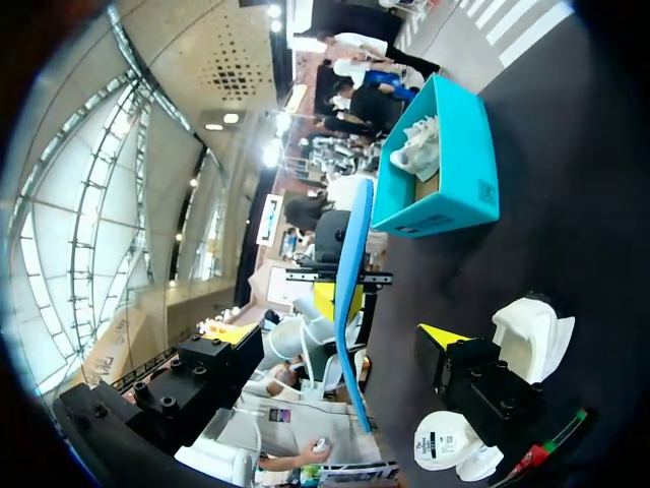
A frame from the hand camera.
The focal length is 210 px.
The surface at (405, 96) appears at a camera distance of 2.23 m.
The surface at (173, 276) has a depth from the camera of 4.49 m.
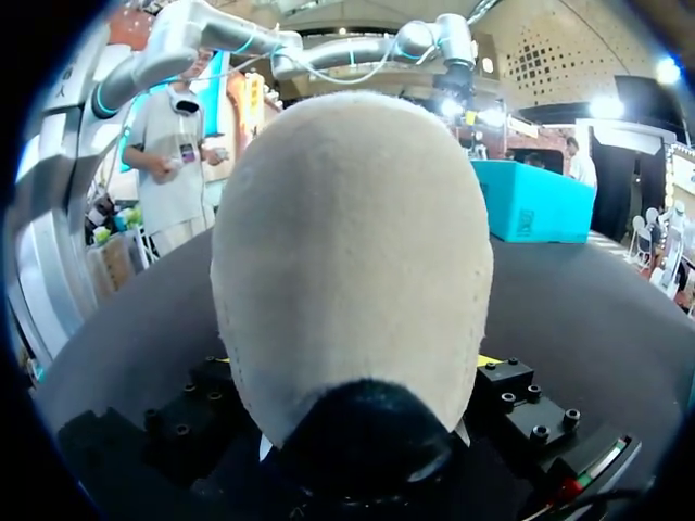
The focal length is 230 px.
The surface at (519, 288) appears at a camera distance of 0.20 m.
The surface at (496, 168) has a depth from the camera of 0.34 m.
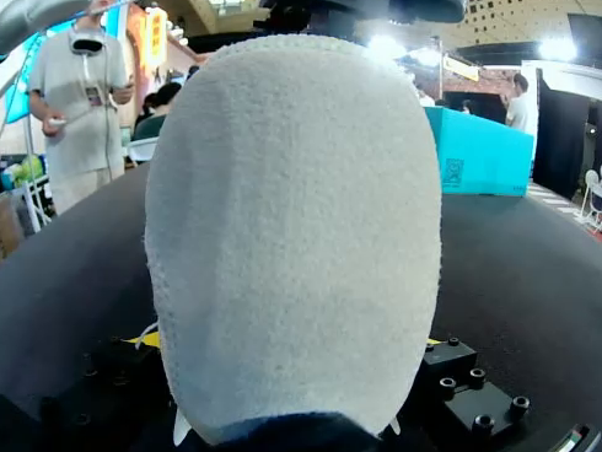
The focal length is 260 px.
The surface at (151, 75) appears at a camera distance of 3.51 m.
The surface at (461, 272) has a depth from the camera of 0.19 m.
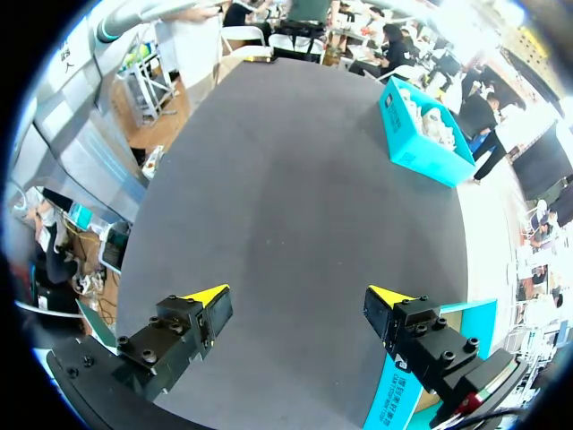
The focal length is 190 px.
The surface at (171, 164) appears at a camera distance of 0.40 m.
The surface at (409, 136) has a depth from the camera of 0.41 m.
